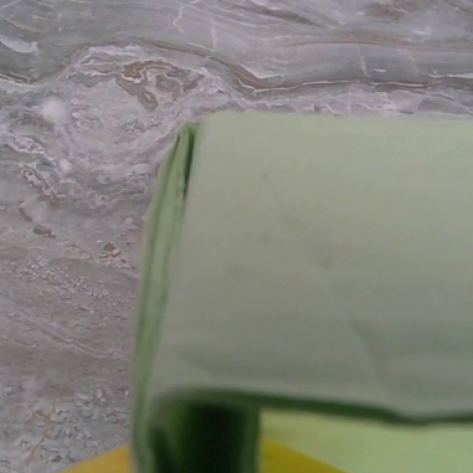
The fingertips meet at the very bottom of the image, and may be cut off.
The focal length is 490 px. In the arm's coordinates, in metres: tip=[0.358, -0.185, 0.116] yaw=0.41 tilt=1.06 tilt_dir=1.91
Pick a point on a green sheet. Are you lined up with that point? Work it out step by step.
Green sheet: at (365, 270)
Going straight down, the gripper lands at: (202, 457)
Gap right in the picture ≈ 0.019 m
Gap up in the picture ≈ 0.016 m
Picture right, in the arm's axes = (cos(yaw), sin(yaw)) = (cos(0.41), sin(0.41)) = (0.917, 0.399)
Picture up, in the arm's axes = (-sin(yaw), cos(yaw)) = (-0.399, 0.917)
Move = gap right · picture right + gap up · picture up = 0.019 · (0.917, 0.399) + 0.016 · (-0.399, 0.917) = (0.011, 0.022) m
Target = tip + move = (0.358, -0.185) + (0.011, 0.022) = (0.369, -0.163) m
Length of the move = √(0.011² + 0.022²) = 0.025 m
Lined up (within 0.02 m)? 0.025 ≥ 0.02, so no
